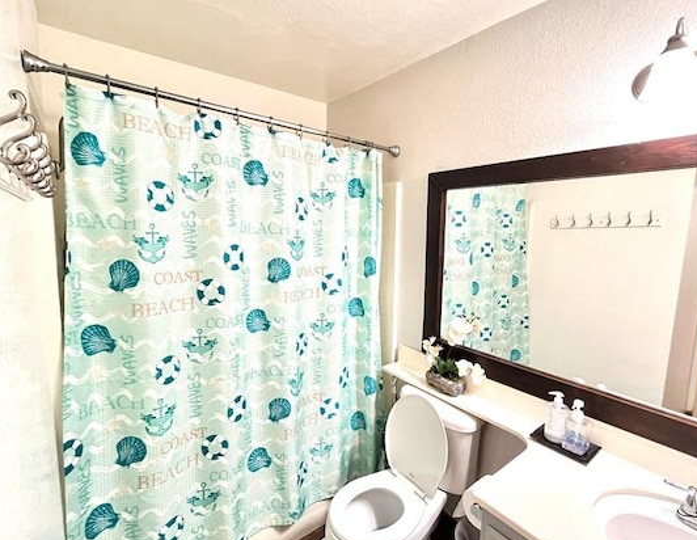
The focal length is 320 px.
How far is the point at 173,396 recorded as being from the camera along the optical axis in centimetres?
132

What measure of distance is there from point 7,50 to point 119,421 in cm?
119

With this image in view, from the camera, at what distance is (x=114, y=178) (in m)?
1.16

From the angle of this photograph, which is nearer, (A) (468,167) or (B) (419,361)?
(A) (468,167)

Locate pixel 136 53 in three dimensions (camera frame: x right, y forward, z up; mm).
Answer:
(-1052, 1612, 1085)

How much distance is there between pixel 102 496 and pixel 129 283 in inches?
31.1

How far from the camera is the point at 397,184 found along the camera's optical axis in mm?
1853

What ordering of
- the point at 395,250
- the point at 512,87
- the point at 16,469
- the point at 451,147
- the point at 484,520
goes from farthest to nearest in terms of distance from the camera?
the point at 395,250, the point at 451,147, the point at 512,87, the point at 484,520, the point at 16,469

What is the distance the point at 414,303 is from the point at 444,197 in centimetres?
61

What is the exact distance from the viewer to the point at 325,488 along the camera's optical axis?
5.93 feet

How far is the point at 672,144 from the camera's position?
0.95m

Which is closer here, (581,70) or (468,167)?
(581,70)

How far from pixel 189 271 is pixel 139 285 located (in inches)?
6.8

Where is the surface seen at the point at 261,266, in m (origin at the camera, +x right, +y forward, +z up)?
(-0.39, 1.49, 0.02)

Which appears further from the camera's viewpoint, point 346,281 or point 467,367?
point 346,281

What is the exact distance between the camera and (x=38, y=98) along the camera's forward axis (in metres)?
1.24

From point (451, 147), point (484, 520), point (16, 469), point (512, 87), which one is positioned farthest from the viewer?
point (451, 147)

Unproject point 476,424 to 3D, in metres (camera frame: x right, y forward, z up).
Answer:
(0.56, 1.42, -0.67)

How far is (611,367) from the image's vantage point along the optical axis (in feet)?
3.78

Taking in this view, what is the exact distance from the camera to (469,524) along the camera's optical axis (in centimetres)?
150

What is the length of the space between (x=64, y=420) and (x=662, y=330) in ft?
6.66

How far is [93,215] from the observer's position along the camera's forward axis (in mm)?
1137

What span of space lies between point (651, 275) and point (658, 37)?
2.48 ft
